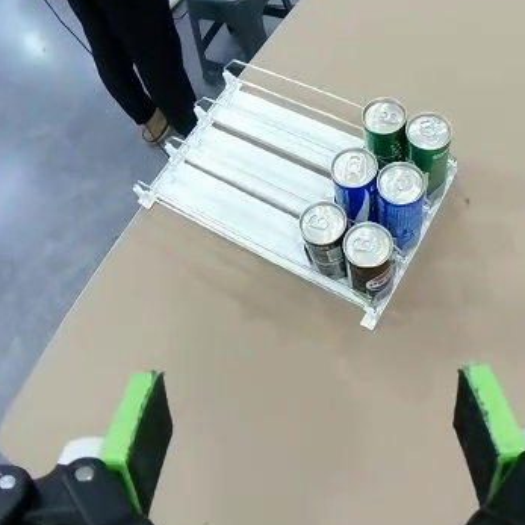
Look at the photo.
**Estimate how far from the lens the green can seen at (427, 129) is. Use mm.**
596 mm

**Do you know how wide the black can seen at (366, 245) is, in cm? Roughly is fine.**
5 cm

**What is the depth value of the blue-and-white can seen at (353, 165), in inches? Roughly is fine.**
23 in

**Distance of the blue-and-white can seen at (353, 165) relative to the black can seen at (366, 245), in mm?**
90 mm

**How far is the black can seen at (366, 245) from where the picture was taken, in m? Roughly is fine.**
0.56 m

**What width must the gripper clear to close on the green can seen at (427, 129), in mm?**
45 mm

